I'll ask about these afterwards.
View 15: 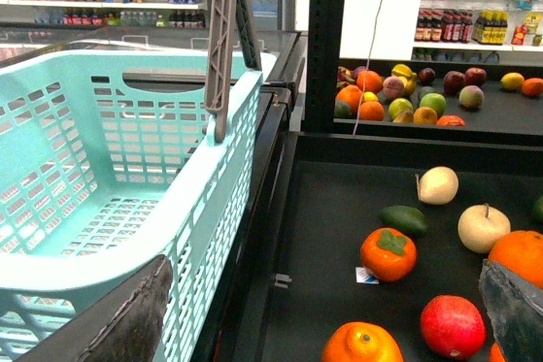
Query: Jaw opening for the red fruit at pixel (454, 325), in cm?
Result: 8.0 cm.
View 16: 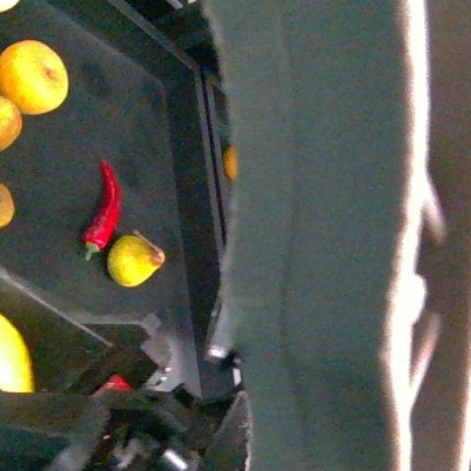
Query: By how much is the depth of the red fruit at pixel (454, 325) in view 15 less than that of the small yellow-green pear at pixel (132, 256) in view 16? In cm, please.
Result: 26.1 cm.
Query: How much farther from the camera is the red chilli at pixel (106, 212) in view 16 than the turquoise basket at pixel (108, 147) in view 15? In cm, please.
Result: 22.6 cm.
